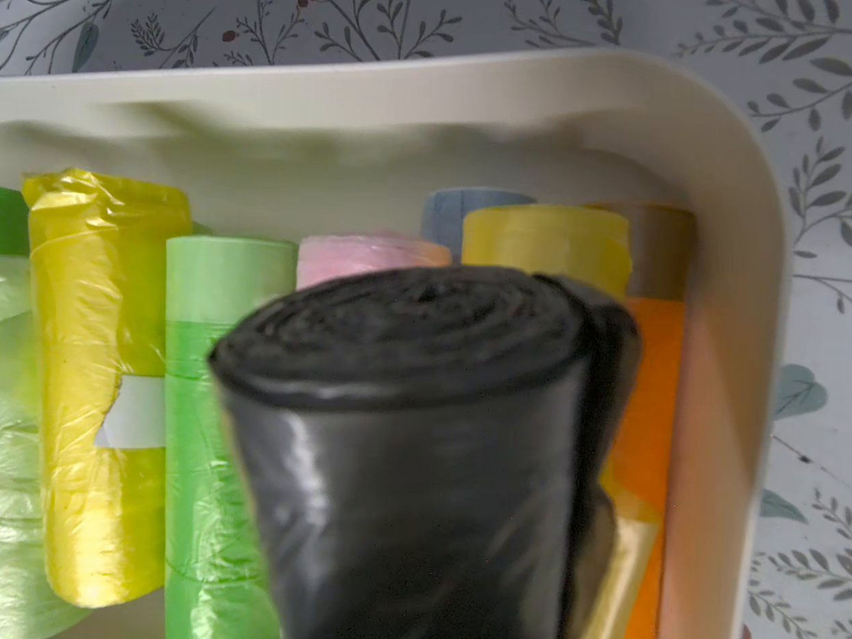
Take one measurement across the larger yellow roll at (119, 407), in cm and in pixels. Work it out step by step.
Actual span ~ 13.8 cm
Edges: (105, 176), (131, 599)
Apparent span = sqrt((131 - 105)**2 + (599 - 176)**2) = 424 px
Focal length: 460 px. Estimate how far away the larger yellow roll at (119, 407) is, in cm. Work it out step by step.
Distance from the camera = focal length * actual span / apparent span = 460 * 13.8 / 424 = 15.0 cm
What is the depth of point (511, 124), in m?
0.15
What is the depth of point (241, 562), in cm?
14.7
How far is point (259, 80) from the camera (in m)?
0.15
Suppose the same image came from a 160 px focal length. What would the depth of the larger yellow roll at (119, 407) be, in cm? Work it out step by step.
Distance from the camera = focal length * actual span / apparent span = 160 * 13.8 / 424 = 5.2 cm
